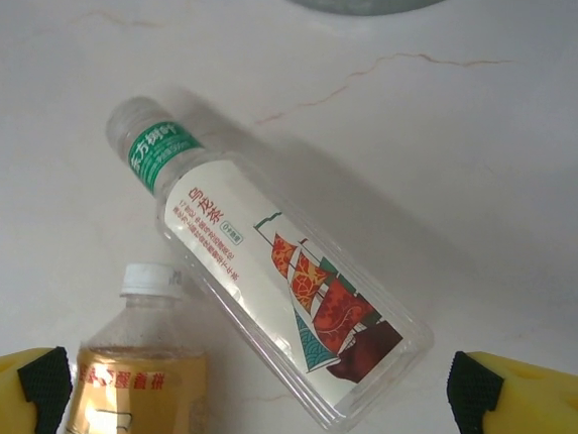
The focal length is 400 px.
Suppose the robot spins its wrist half a turn around the camera's viewing axis. Would the white-capped bottle @ <139, 380> then appear right or left of the green-capped bottle @ <275, 299>?

Right.

A crop window starts centred on the image; to move it farther from the white-capped bottle @ <139, 380>, should it slide left or right?

Right.

